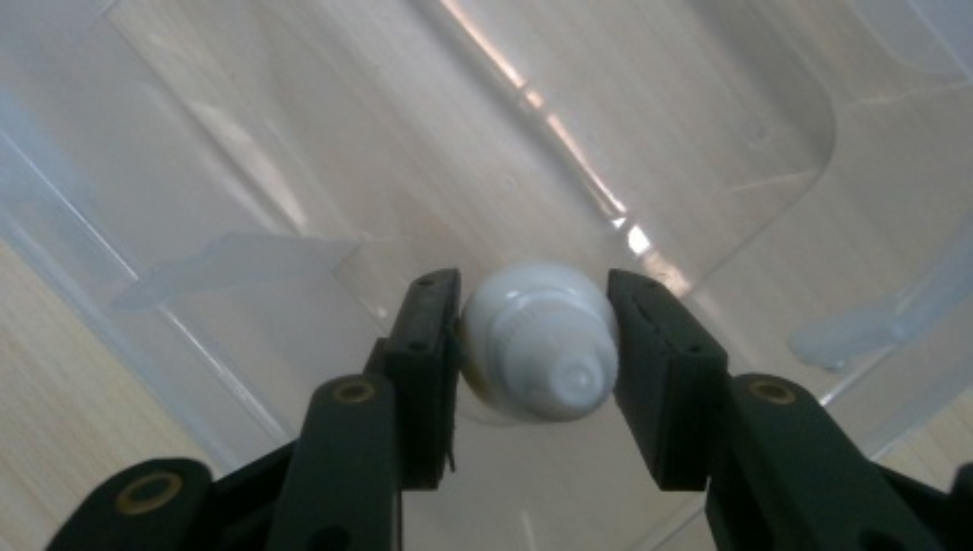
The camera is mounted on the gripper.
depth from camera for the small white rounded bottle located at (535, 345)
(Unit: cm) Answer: 7.7 cm.
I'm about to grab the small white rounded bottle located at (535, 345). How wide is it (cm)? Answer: 2.7 cm.
